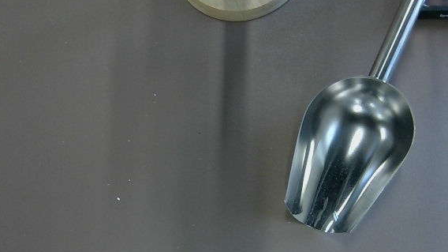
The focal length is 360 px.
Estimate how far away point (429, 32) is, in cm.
36.6
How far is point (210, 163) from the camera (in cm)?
38.5
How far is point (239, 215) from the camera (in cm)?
37.7
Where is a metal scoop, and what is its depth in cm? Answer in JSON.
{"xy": [357, 128], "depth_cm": 34.2}
